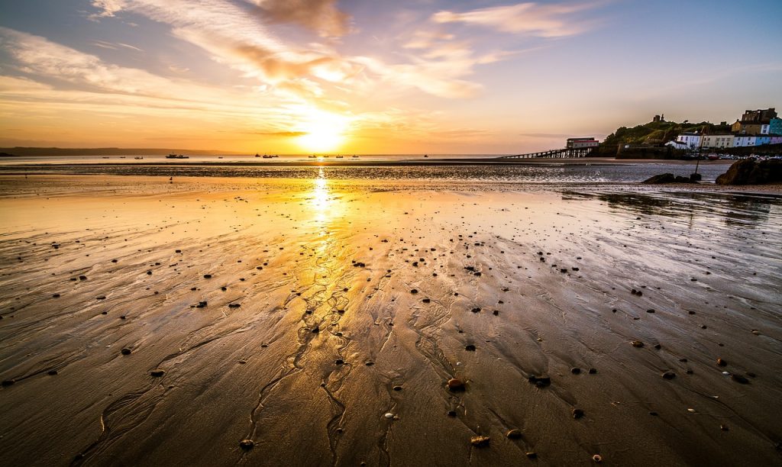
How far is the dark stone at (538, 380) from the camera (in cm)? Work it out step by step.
Opposite edges: (528, 380), (551, 382)
True size ≈ 32.1 cm
Size in the image = √((551 - 528)² + (382 - 380)²) = 23 px
Focal length ≈ 330 px
Distance from the camera = focal length × true size / size in the image = 330 × 32.1 / 23 = 460.6 cm
